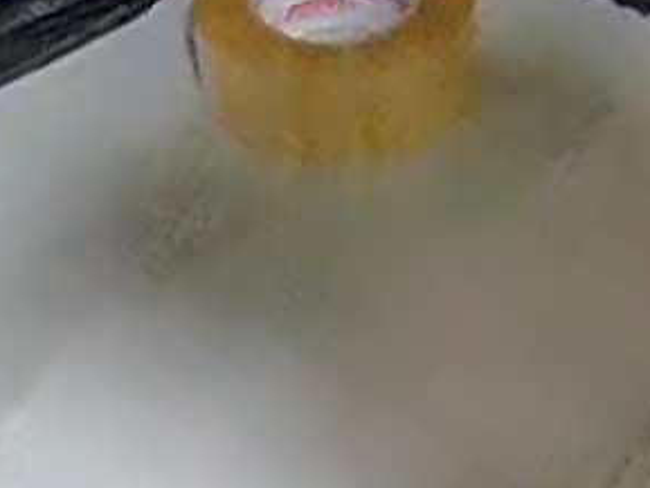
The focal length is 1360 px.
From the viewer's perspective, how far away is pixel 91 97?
2.353 ft

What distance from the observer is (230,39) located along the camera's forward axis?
62.4 centimetres

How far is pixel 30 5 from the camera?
2.075 feet

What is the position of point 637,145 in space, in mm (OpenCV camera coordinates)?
(176, -56, 765)

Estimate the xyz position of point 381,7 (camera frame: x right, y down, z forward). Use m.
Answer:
(0.028, -0.117, 0.667)

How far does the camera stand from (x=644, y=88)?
74.7 centimetres

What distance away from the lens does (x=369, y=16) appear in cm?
67.1

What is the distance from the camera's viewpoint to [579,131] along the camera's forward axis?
0.74m

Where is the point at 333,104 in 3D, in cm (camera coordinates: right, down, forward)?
(0.4, -6.5, 62.7)

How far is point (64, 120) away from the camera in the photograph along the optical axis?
0.72 m

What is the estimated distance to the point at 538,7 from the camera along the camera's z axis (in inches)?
28.06

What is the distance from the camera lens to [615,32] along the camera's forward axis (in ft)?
2.36
